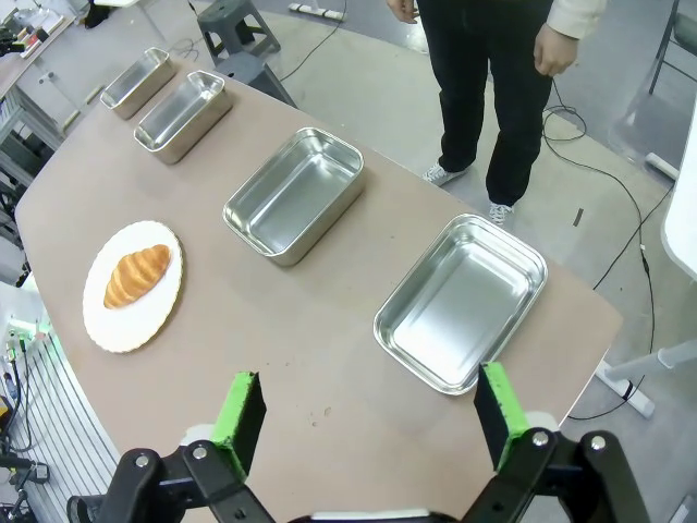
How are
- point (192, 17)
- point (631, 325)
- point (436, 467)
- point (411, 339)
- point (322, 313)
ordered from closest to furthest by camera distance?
point (436, 467) < point (411, 339) < point (322, 313) < point (631, 325) < point (192, 17)

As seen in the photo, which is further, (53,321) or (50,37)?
(50,37)

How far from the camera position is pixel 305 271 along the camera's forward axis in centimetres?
51.3

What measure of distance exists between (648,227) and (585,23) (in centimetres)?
111.0

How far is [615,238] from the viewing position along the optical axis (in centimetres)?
129.2

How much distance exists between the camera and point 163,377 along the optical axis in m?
0.501

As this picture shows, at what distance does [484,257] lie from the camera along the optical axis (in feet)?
1.518

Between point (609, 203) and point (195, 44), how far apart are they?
9.088 ft

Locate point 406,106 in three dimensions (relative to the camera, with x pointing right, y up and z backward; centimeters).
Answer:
(27.4, 77.8, -175.1)

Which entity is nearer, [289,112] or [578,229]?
[289,112]

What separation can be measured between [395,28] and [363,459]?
7.514 feet

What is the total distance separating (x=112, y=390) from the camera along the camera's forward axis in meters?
0.513

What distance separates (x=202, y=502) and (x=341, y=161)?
0.509 meters

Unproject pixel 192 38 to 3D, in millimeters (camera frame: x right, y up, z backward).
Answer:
(-1178, 1734, -2435)

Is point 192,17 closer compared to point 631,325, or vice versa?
point 631,325

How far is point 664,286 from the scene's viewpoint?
1.173 meters

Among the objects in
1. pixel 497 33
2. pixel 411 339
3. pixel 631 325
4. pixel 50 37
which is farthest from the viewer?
pixel 50 37

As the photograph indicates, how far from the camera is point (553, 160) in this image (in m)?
1.468

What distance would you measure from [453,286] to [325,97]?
1.711m

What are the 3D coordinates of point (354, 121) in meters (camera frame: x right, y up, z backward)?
(0.025, 0.704, -1.782)

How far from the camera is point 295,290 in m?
0.507

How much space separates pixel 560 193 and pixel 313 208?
4.171 ft

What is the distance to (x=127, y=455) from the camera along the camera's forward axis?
8.7cm
